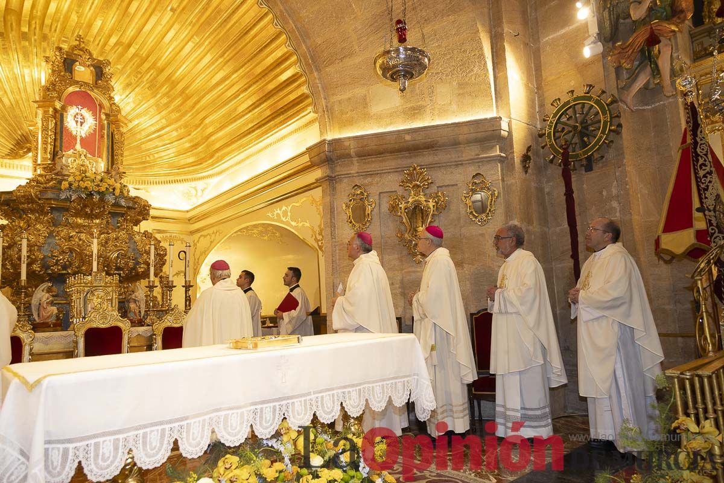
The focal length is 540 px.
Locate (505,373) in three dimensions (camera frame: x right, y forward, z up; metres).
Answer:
(1.27, 4.79, -1.17)

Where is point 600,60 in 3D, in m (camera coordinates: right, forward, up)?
(2.77, 6.27, 2.10)

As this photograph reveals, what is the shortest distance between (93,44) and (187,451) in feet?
30.1

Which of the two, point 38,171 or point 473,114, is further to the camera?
point 38,171

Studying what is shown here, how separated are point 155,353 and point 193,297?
936cm

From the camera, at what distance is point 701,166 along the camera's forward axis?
4633mm

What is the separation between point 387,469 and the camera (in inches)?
156

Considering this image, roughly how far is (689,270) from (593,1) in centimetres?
312

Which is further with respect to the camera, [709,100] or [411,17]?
[411,17]

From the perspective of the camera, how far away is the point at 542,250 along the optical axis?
650 centimetres

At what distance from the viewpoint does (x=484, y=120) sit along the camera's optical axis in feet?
20.6

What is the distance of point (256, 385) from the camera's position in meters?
2.79

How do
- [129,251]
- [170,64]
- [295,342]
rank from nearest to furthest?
[295,342] → [129,251] → [170,64]

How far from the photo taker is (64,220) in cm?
806

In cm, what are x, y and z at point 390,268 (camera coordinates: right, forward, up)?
(36, 670, -33)

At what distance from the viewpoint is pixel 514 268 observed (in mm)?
5016

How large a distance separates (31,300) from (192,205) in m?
5.77

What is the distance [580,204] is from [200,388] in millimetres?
5190

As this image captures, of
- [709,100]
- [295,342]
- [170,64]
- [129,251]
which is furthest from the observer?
[170,64]

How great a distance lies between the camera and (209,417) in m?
2.58

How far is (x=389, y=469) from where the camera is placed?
3.98m

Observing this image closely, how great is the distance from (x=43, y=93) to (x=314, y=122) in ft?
14.2

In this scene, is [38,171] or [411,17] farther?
[38,171]
